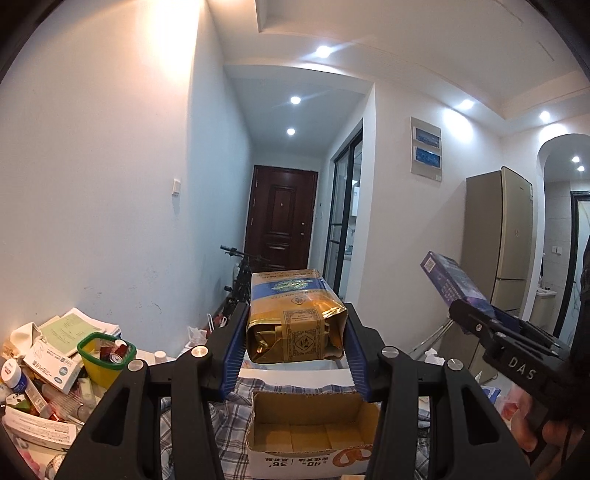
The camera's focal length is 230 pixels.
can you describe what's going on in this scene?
a gripper is holding a shiny gold and blue pack above a cardboard box on a checked cloth, with a pile of assorted items off to the left. another gripper on the right has a purplish box. behind them is a white-walled home with a hallway, a bike, and a tall fridge.
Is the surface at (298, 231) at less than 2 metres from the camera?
No
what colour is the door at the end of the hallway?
dark reddish brown
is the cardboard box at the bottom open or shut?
it's open at the top.
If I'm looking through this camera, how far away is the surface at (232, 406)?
Approximately 0.35 metres
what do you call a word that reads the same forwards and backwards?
a palindrome
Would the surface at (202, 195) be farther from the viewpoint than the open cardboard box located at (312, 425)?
Yes
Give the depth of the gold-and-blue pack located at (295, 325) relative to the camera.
Approximately 0.09 metres
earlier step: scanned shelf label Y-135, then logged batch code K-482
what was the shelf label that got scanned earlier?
Y-135
